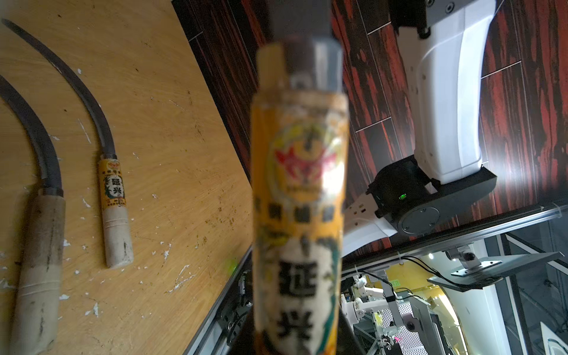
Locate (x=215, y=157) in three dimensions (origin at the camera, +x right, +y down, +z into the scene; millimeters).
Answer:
(-197, -56, 523)

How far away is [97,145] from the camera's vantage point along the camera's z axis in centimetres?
26.4

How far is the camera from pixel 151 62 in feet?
1.345

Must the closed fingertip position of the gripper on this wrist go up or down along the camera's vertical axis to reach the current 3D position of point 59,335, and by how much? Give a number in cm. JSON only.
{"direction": "down", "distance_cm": 8.2}

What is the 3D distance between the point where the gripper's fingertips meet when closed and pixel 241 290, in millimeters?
368

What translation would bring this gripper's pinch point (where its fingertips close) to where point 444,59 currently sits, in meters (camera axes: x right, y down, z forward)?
(0.135, -0.149, 0.079)

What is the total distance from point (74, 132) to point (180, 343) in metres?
0.293

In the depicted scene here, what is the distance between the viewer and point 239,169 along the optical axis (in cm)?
62.6

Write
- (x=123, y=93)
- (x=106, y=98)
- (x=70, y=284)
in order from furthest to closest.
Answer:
(x=123, y=93) → (x=106, y=98) → (x=70, y=284)

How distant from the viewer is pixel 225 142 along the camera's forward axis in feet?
1.966

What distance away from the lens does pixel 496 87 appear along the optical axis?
0.546 m

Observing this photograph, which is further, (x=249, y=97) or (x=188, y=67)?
(x=249, y=97)

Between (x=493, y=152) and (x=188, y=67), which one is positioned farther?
(x=493, y=152)

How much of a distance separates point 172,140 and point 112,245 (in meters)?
0.221

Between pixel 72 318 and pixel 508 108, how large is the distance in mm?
947

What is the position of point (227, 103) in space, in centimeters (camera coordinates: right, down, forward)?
(-20.8, -23.5, 65.0)

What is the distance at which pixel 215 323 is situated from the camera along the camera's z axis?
34.2 centimetres

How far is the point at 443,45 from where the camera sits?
0.556ft

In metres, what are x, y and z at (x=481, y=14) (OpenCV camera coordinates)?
(0.152, -0.124, 0.158)

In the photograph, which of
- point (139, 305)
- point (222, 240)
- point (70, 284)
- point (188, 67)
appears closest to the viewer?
point (70, 284)

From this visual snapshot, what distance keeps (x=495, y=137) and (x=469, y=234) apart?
0.282 m

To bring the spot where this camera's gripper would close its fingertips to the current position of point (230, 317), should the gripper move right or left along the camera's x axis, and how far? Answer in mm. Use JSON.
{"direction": "left", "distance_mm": 22}

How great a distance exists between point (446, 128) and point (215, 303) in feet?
1.388

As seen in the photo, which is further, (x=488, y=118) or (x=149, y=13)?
(x=488, y=118)

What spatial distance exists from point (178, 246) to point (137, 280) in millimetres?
76

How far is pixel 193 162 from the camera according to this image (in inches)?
16.96

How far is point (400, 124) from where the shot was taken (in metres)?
0.600
